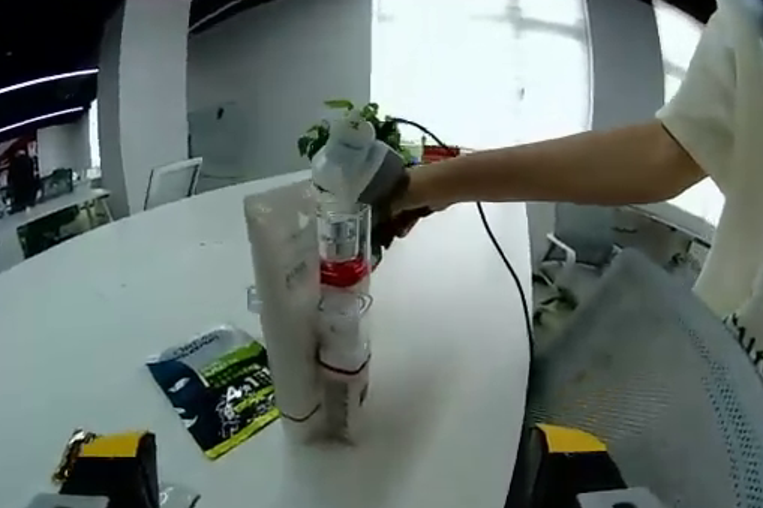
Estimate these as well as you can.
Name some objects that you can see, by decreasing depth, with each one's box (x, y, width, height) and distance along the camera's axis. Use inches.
green potted plant: [298, 99, 114, 64]; 39.1 in
green black snack bag: [147, 325, 132, 134]; 10.7 in
white cylindrical tube: [244, 183, 77, 258]; 6.1 in

